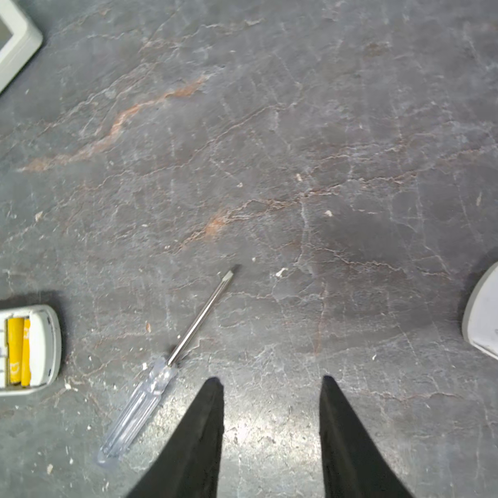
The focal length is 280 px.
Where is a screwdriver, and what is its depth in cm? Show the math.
Position in the image: (146, 396)
Endpoints: (102, 466), (212, 292)
Size in the image = √((212 − 102)² + (466 − 292)²) = 206 px
True size ≈ 13.9 cm
Depth = focal length × true size / size in the image = 280 × 13.9 / 206 = 18.9 cm
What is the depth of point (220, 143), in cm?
20.0
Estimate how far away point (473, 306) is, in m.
0.151
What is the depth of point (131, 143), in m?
0.215
